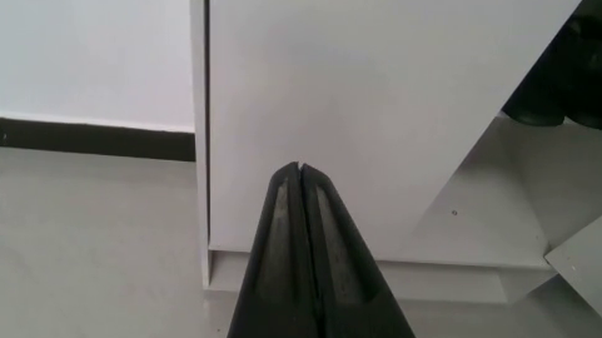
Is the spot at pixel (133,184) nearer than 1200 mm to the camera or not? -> yes
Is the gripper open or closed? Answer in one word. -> Closed
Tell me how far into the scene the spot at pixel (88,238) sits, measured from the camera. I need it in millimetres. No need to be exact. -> 542 mm
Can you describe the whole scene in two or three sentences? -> A large, plain white panel that looks like part of a cabinet fills the middle of the view, with a pale floor and a white wall with a dark strip along its base to the left. Some dark, rounded items are partly visible at the upper right, beside white cabinet surfaces. The robot's black gripper points into the scene from the bottom.
